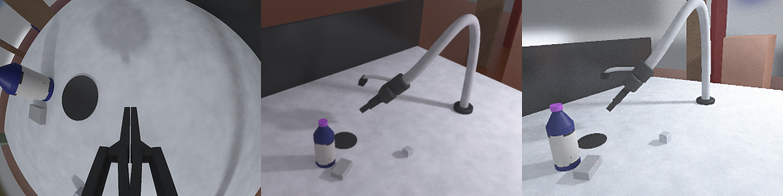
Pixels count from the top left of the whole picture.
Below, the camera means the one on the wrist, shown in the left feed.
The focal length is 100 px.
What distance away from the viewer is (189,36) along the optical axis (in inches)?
7.53

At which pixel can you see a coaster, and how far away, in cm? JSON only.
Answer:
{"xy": [80, 98], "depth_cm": 19.9}

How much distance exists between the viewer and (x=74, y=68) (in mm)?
218

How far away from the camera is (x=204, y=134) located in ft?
0.517

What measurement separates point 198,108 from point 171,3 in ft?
1.098

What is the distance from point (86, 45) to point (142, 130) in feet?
0.802

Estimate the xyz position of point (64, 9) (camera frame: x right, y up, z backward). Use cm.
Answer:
(-34.1, 45.6, -30.2)

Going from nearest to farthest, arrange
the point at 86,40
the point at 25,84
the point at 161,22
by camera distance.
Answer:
the point at 25,84 < the point at 161,22 < the point at 86,40

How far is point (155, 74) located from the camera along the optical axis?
0.189 metres

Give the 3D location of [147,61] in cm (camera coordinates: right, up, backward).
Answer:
(3.3, 7.3, -19.5)

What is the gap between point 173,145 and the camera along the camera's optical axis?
0.165 meters

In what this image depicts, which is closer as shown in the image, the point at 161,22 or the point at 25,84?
the point at 25,84

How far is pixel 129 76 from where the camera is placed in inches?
7.68

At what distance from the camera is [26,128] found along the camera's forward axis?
0.730ft

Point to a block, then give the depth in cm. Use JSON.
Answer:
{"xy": [78, 192], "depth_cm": 15.0}

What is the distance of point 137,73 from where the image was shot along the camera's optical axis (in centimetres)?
19.4

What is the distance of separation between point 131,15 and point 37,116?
37.5 centimetres

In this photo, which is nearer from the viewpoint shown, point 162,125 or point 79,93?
point 162,125

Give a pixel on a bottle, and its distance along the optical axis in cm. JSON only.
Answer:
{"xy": [25, 82], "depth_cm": 13.1}

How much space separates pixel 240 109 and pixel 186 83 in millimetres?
177
